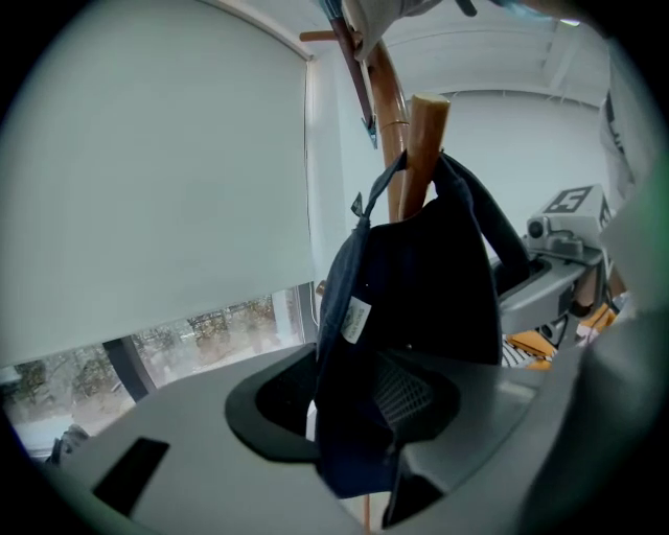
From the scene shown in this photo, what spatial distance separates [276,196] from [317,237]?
28.5cm

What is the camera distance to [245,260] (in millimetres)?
581

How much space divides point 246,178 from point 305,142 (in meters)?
0.459

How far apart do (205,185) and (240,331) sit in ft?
2.324

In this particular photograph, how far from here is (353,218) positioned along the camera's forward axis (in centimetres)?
69.1

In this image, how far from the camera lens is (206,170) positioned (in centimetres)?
41.5

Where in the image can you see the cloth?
(418,302)

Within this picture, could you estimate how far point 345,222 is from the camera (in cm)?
71.3

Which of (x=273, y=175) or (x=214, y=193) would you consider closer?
(x=214, y=193)

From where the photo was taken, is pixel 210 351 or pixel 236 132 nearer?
pixel 236 132

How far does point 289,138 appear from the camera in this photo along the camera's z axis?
68.2 cm

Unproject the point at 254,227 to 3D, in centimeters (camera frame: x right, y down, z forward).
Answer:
(-33.9, -16.3, 60.2)

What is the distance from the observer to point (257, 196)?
0.599m

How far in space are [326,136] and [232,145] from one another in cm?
49.8

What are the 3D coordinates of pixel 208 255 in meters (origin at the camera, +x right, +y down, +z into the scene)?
(-0.448, -0.038, 0.464)

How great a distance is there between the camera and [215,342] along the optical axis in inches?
24.78

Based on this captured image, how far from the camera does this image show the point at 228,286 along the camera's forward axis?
1.746ft

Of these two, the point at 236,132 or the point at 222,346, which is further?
the point at 222,346
